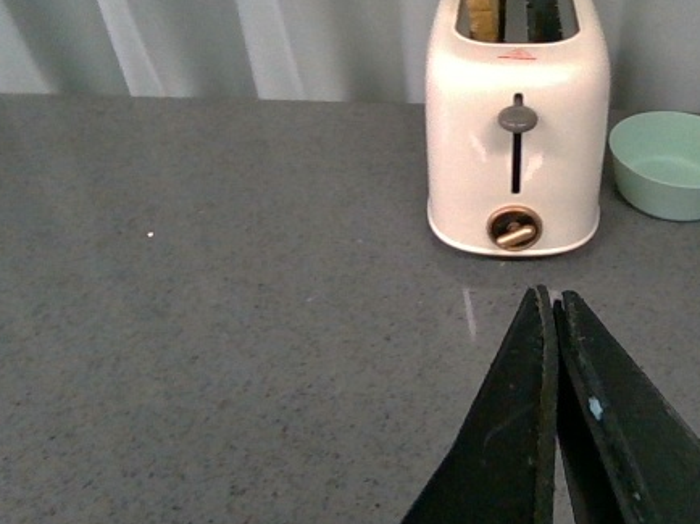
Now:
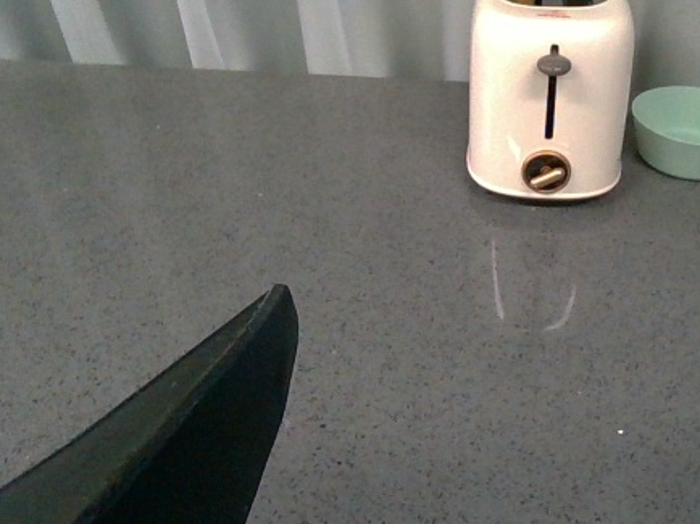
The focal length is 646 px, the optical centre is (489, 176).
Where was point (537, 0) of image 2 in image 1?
[500, 30]
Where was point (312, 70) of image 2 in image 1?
[261, 93]
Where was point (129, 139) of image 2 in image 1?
[53, 187]
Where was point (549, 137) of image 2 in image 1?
[516, 193]
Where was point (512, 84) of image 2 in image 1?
[473, 135]
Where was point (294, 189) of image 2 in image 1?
[235, 247]
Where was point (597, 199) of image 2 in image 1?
[573, 251]
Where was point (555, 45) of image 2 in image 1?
[519, 94]
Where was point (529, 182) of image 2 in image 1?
[496, 240]
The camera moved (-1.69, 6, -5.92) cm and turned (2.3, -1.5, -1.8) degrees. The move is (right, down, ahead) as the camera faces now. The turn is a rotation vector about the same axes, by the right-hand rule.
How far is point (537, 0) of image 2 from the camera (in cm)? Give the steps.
Match in image 1: (500, 30)
Lens distortion: small
Without the rotation = (500, 30) rotated by (-2.3, 1.5, 1.8) degrees = (521, 58)
Disparity in y = 58 − 0 = 58 px
Pixels from centre = 58 − 176 = -118 px
Depth = (focal length × move down − pixels from centre × move ahead) ÷ disparity = (646 × 6 − (-118) × (-5.92)) ÷ 58 = (3876 − 698.56) ÷ 58 = 3177.44 ÷ 58 = 54.8 cm
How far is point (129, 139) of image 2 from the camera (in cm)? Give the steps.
Match in image 1: (53, 187)
Lens distortion: small
Without the rotation = (53, 187) rotated by (-2.3, 1.5, 1.8) degrees = (76, 199)
Disparity in y = 199 − 139 = 60 px
Pixels from centre = 199 − 176 = 23 px
Depth = (focal length × move down − pixels from centre × move ahead) ÷ disparity = (646 × 6 − 23 × (-5.92)) ÷ 60 = (3876 − (-136.16)) ÷ 60 = 4012.16 ÷ 60 = 66.9 cm
